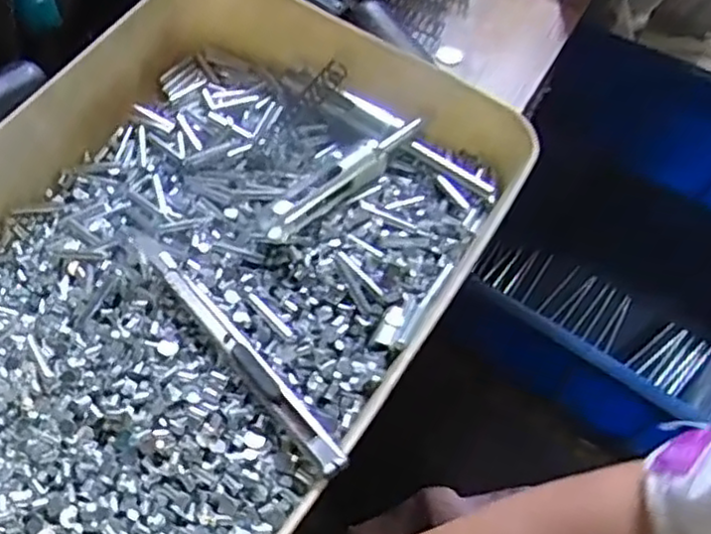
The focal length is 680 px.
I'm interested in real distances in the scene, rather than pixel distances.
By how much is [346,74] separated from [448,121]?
0.06 metres

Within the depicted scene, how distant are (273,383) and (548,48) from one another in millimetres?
333

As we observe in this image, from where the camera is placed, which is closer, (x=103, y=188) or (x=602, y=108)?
(x=103, y=188)

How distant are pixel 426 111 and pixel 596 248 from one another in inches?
15.92

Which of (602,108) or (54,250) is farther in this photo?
(602,108)

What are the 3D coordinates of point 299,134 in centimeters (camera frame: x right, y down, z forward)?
(-3.4, -7.2, 38.7)

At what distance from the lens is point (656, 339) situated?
0.74 metres

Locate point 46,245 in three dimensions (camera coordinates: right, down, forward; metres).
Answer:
(-0.156, -0.012, 0.320)

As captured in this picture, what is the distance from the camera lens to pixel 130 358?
10.58 inches

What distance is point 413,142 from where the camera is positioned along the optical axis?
1.251 ft

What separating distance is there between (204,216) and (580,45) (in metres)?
0.46

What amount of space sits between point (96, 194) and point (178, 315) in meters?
0.11

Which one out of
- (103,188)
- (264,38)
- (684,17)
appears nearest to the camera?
(103,188)

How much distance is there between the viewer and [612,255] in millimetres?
738

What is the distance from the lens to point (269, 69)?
411mm

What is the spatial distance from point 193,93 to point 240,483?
24.8cm

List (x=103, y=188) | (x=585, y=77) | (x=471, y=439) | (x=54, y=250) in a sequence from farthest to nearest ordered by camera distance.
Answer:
1. (x=585, y=77)
2. (x=471, y=439)
3. (x=103, y=188)
4. (x=54, y=250)

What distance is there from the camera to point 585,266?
0.74 m

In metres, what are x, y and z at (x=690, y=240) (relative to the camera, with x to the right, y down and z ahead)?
(0.299, -0.018, 0.727)

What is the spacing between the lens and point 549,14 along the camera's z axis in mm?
511

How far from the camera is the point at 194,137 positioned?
378 millimetres

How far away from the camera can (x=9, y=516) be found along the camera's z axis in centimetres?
22.1

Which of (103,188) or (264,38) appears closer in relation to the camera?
(103,188)
